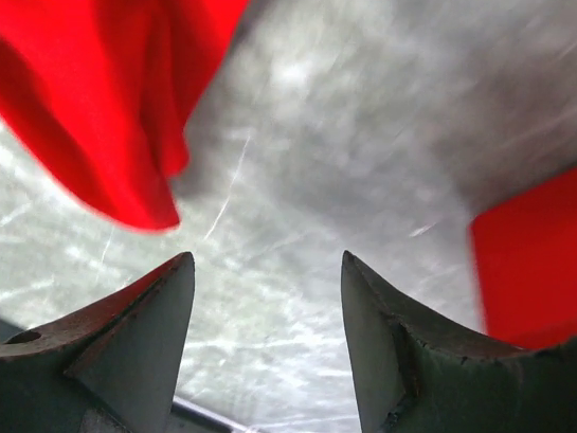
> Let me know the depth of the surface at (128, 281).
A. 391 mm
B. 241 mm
B
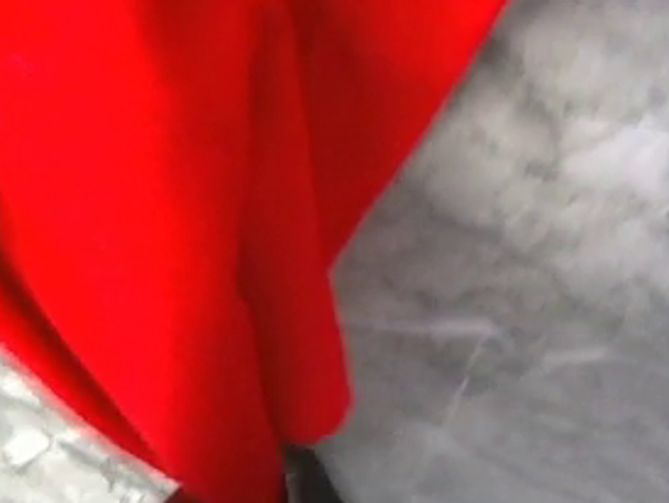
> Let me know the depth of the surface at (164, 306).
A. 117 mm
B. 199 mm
A
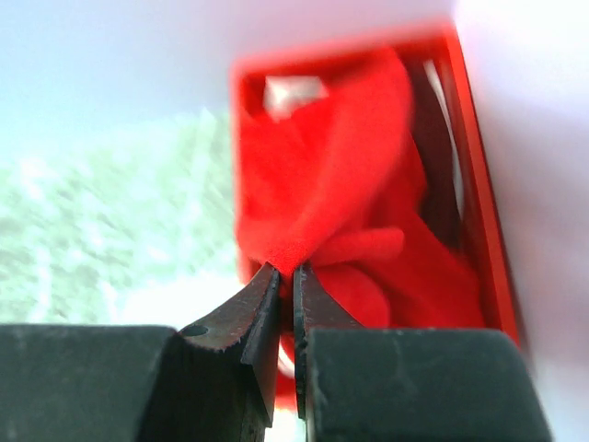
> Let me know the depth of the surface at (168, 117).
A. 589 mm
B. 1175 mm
A
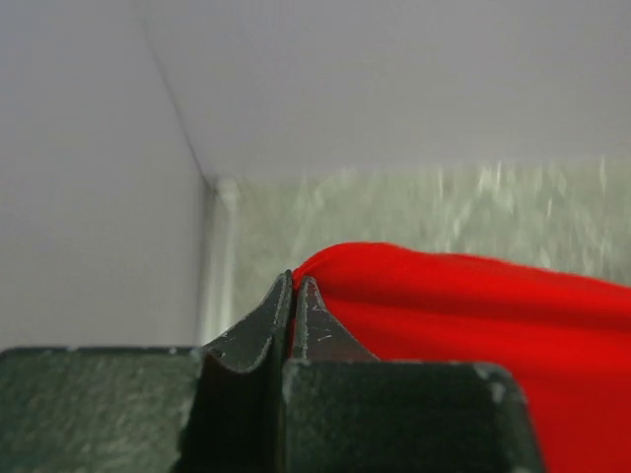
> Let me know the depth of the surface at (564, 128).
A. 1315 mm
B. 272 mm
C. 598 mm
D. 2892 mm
C
